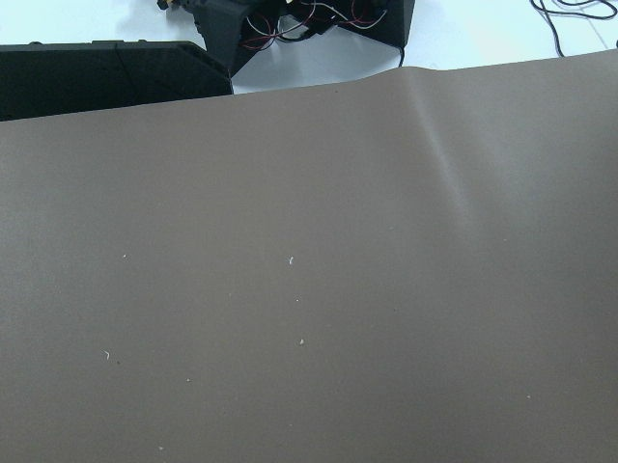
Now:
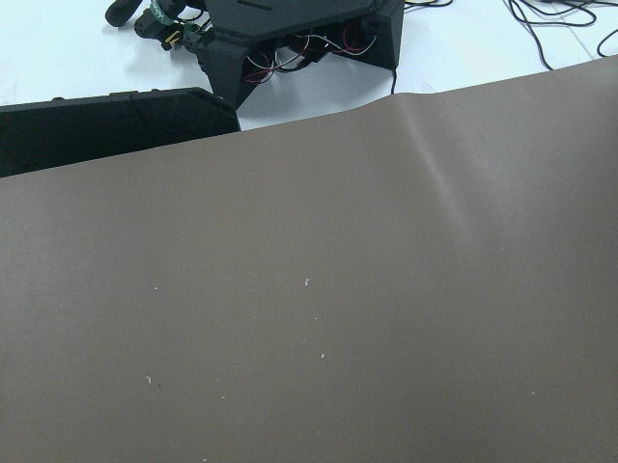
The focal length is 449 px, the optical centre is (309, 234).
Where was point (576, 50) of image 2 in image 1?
[594, 42]
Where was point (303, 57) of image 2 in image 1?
[307, 28]
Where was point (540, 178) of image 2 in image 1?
[551, 168]
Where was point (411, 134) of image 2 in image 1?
[416, 111]
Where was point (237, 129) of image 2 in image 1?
[229, 92]
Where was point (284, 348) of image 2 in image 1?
[260, 330]
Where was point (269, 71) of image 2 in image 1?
[270, 38]
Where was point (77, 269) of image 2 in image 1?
[41, 229]
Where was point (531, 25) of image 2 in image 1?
[549, 14]
